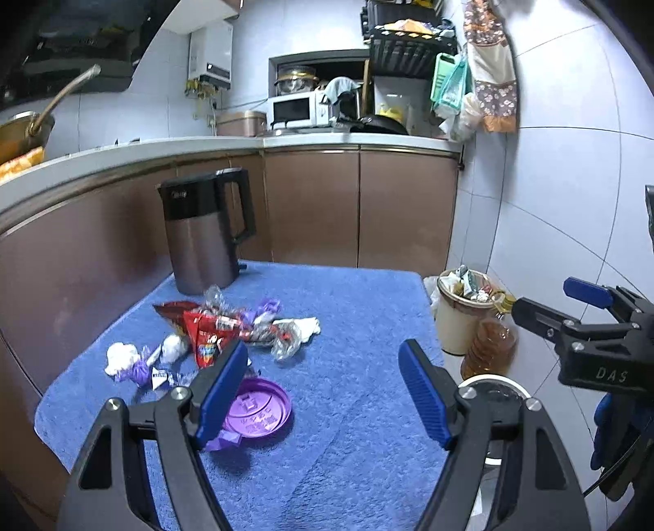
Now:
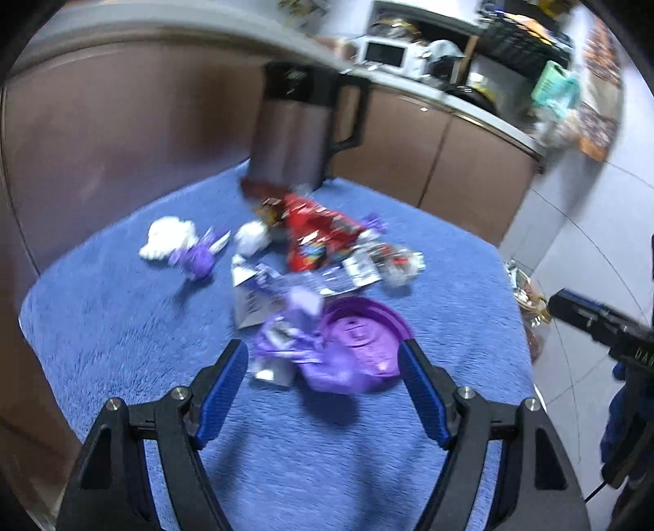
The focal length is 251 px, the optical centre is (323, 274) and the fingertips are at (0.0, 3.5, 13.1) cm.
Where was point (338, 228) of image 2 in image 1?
[221, 328]
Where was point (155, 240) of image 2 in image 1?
[112, 361]
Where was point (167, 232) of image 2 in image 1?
[118, 355]
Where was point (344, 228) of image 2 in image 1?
[226, 327]
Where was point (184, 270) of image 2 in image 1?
[132, 381]
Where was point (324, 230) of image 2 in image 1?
[213, 332]
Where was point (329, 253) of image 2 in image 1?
[220, 348]
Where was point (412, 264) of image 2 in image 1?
[297, 335]
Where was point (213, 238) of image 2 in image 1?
[149, 352]
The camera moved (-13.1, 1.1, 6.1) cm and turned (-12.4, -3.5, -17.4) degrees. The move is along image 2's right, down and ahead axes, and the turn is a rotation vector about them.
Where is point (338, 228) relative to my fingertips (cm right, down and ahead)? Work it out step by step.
Match in image 1: (221, 328)
Lens distortion: too large to triangulate
Depth by eye ≈ 24.5 cm
Right of the camera = (x − centre x) × depth ÷ focal length = (338 − 323) × 24.5 ÷ 251 = 1.5 cm
Down from the camera = (y − centre y) × depth ÷ focal length = (228 − 274) × 24.5 ÷ 251 = -4.5 cm
Offset = (right, down, depth) − fingertips = (1.5, -4.5, 24.5) − (0.0, 3.5, 13.1) = (1.5, -8.0, 11.4) cm
Between the fingers? no
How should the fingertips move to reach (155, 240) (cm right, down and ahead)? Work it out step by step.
Match in image 1: (112, 361)
Lens distortion: too large to triangulate
Depth by eye ≈ 23.2 cm
Right of the camera ≈ -18.6 cm
Down from the camera ≈ -3.8 cm
Offset = (right, down, depth) − fingertips = (-18.6, -3.8, 23.2) − (0.0, 3.5, 13.1) = (-18.6, -7.3, 10.1) cm
Between the fingers? no
